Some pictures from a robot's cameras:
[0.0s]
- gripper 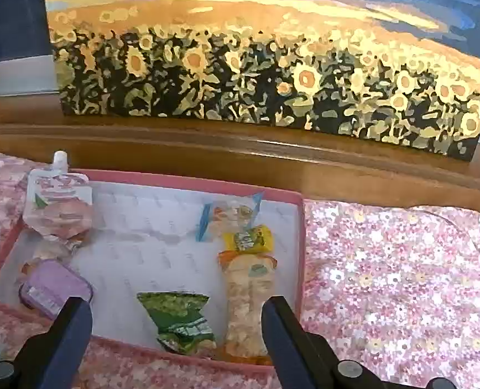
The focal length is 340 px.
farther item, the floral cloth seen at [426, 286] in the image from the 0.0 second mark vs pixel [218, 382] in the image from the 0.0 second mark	floral cloth seen at [426, 286] in the image from the 0.0 second mark
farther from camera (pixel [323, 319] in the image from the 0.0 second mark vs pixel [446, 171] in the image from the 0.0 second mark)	pixel [446, 171] in the image from the 0.0 second mark
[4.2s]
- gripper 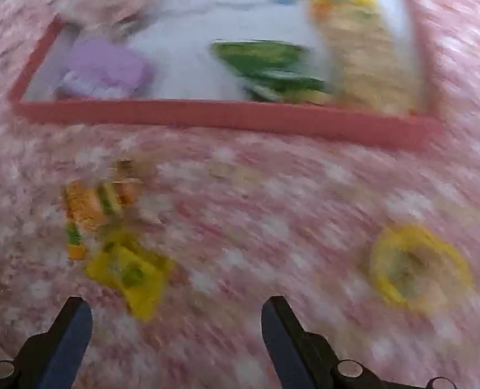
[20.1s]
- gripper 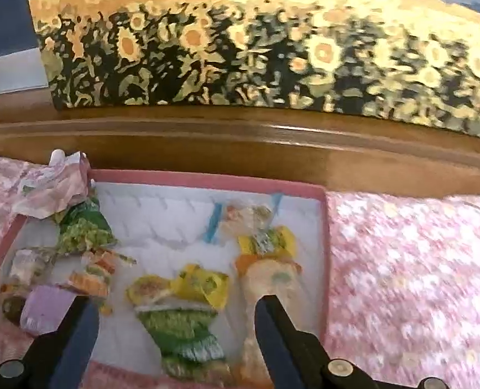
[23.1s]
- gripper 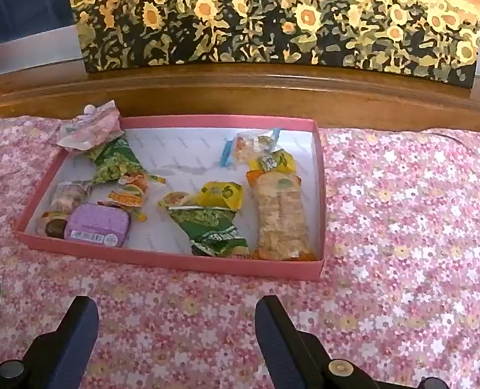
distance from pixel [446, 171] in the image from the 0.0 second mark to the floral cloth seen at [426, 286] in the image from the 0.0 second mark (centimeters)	12.8
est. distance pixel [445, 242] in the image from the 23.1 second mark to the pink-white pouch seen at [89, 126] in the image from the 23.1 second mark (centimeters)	36.7
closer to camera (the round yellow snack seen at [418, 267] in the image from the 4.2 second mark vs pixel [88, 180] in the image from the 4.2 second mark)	round yellow snack seen at [418, 267] in the image from the 4.2 second mark
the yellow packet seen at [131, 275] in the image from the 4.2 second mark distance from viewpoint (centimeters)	14.6
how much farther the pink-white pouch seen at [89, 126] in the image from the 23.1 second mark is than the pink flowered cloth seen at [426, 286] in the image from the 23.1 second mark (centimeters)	6.1
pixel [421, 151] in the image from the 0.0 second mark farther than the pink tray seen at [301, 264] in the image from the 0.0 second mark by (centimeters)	5.8
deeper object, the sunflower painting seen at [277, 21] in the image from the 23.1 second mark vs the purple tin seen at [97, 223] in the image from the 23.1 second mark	sunflower painting
